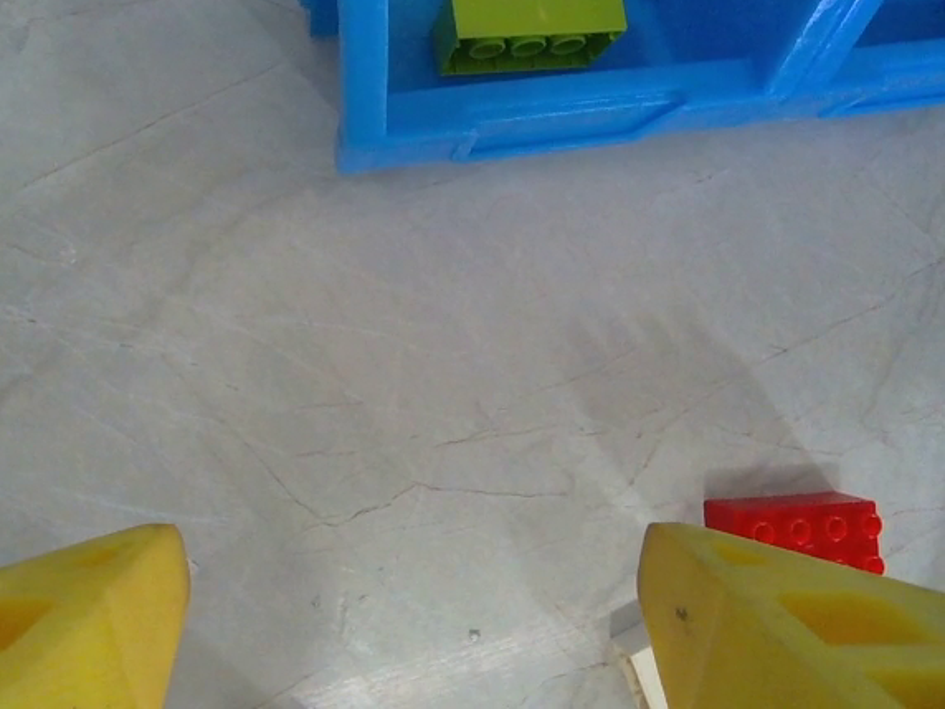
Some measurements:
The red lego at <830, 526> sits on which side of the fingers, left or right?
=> right
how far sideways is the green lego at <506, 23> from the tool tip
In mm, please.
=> right by 35 millimetres
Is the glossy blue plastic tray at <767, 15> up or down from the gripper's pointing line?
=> up
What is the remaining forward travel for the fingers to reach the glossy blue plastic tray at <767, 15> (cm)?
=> 16.3 centimetres
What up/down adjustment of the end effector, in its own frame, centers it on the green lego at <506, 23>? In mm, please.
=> up by 65 millimetres
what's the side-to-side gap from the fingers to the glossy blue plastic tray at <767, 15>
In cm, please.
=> right by 11.7 centimetres
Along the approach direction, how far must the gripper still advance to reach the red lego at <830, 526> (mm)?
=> 119 millimetres
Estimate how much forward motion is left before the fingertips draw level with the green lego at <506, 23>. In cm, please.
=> 18.1 centimetres
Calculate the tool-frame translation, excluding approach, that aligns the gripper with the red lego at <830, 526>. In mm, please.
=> right by 164 millimetres, down by 111 millimetres
